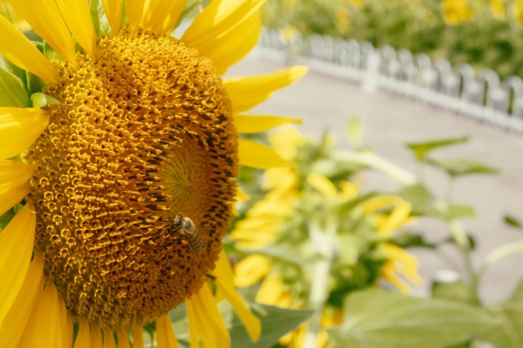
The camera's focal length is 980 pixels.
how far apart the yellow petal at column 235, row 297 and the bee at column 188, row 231 1.7 inches
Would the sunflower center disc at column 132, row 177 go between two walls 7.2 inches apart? yes
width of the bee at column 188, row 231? 0.2 inches
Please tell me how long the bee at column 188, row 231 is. 0.5 inches
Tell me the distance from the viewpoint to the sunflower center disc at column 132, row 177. 11.8 inches
